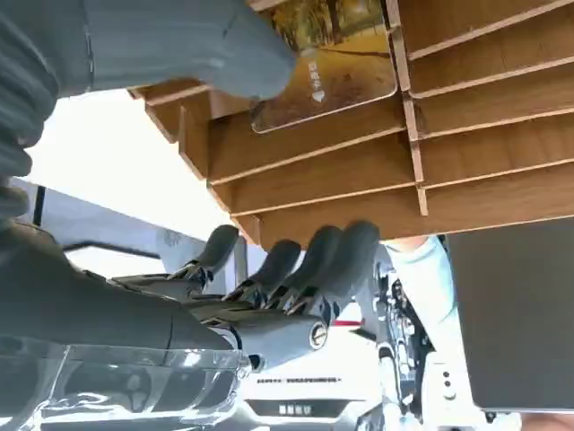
Estimate the distance from the camera to the card at (334, 73).
(A) 0.257m (B) 0.137m (C) 0.073m

B

Depth to pixel (385, 342), please.
(A) 2.036m (B) 0.511m (C) 0.256m (D) 1.020m

A

How far off is pixel (272, 114) from whoever took this picture?
(A) 0.205m (B) 0.144m

B

Distance of pixel (261, 193) from the lens?
(A) 0.030m (B) 0.058m (C) 0.111m (D) 0.212m

D

Report the depth value at pixel (421, 184).
(A) 0.184m (B) 0.402m

A

Tell me the distance from the camera to pixel (152, 103).
(A) 0.291m (B) 0.161m

B

Which has the larger depth value, pixel (477, 57) or pixel (333, 174)?
(A) pixel (333, 174) (B) pixel (477, 57)

A

